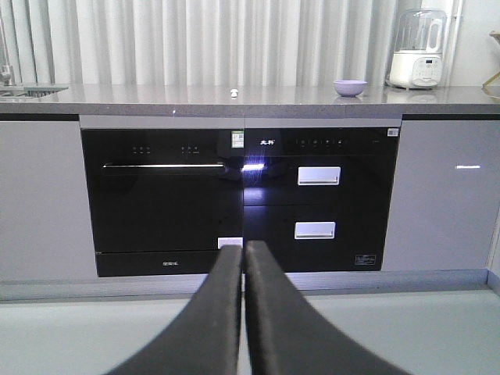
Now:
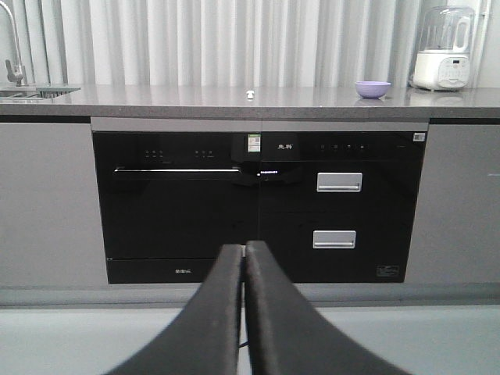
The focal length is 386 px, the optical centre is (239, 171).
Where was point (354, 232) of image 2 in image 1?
[333, 223]
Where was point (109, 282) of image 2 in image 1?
[98, 275]
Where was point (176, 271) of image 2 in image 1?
[164, 263]
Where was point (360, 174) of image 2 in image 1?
[338, 168]
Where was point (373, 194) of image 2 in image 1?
[350, 186]
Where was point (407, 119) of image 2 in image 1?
[381, 116]
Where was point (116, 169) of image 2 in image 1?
[104, 165]
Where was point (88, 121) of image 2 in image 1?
[77, 119]
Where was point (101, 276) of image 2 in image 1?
[91, 269]
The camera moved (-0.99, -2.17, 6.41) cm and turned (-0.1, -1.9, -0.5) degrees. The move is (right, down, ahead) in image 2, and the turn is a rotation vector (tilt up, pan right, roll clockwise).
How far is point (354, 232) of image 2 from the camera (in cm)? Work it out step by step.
Same point in image 1: (333, 223)
Lens distortion: small
Without the rotation = (333, 223) rotated by (0.1, 1.9, 0.5) degrees = (346, 224)
Parallax in x = 346 - 354 = -8 px, too small to triangulate
Depth ≈ 149.4 cm
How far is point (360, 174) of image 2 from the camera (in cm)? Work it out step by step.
Same point in image 1: (338, 168)
Lens distortion: small
Without the rotation = (338, 168) rotated by (0.1, 1.9, 0.5) degrees = (352, 168)
Parallax in x = 352 - 360 = -8 px, too small to triangulate
Depth ≈ 141.7 cm
